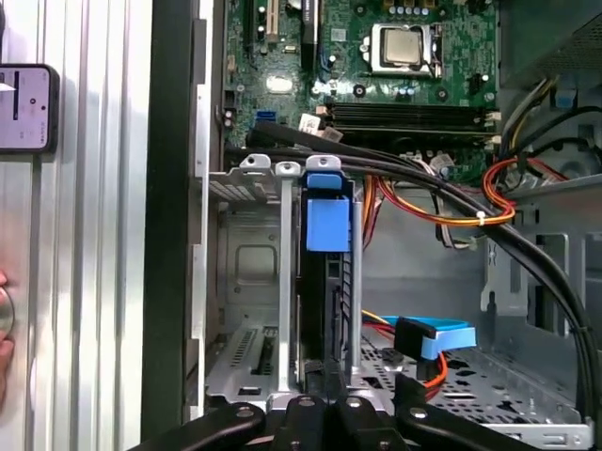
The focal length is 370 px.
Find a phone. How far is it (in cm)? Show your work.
Pixel: (30, 86)
Edge pixels: (30, 64), (30, 153)
Size in pixels = 153 - 64 = 89 px
Actual size ≈ 8.0 cm
Distance = focal length × actual size / size in pixels = 370 × 8.0 / 89 = 33.3 cm
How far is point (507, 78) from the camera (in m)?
0.332
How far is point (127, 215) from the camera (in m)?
0.339
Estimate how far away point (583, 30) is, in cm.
25.0
